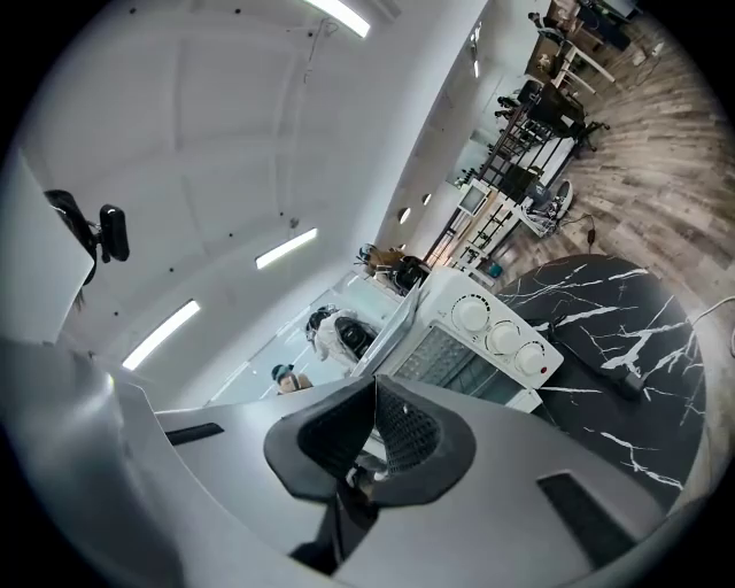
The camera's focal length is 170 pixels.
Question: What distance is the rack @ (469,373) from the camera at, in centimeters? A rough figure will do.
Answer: approx. 41 cm

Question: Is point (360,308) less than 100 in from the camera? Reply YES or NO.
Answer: NO

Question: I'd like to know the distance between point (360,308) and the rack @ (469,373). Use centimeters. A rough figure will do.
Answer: approx. 351 cm

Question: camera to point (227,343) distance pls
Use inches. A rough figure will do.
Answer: approx. 100 in

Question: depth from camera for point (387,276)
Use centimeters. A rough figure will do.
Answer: approx. 162 cm

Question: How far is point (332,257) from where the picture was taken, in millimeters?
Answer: approx. 4600 mm

